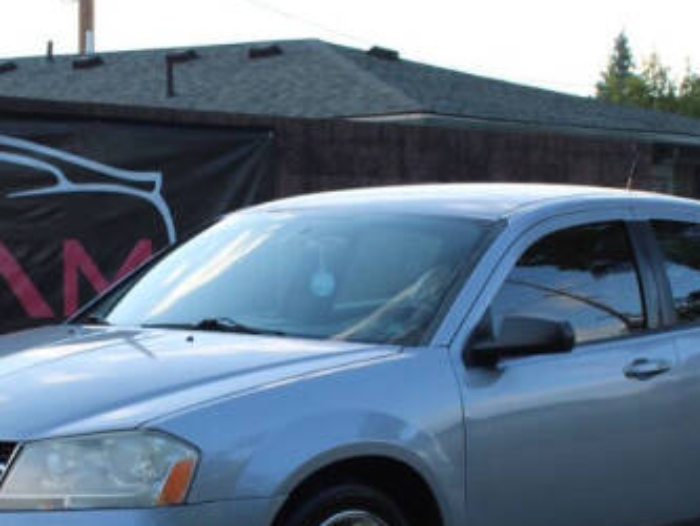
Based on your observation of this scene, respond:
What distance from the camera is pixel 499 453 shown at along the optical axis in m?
5.89

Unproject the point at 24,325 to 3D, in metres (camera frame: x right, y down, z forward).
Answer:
(-1.72, 0.33, 9.41)

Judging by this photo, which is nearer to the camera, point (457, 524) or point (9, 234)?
point (457, 524)

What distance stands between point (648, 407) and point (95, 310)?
2088 millimetres

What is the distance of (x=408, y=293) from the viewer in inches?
243

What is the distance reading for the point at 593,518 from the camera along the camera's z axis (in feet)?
20.4

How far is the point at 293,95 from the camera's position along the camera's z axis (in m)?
25.6

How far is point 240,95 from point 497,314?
20.2 meters

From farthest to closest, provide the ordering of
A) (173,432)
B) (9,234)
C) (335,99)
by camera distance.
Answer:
(335,99) → (9,234) → (173,432)

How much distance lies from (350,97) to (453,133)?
1224 centimetres

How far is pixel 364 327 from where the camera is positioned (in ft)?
19.9

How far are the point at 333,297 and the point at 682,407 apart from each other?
4.40 feet

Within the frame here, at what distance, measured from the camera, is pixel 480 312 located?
6.07 metres

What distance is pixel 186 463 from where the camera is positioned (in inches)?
200

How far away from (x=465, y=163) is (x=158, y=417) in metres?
8.08

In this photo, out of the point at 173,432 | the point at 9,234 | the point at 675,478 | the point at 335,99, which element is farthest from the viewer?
the point at 335,99

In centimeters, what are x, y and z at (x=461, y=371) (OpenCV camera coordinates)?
(36, 35, 588)

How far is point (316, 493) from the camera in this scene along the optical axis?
5.37 metres

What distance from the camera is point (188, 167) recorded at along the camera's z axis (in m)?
10.4

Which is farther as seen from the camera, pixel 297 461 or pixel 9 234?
pixel 9 234

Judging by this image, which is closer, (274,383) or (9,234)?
(274,383)

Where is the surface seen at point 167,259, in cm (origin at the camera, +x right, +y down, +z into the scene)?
(-72, -1, 708)

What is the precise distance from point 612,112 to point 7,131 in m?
21.6
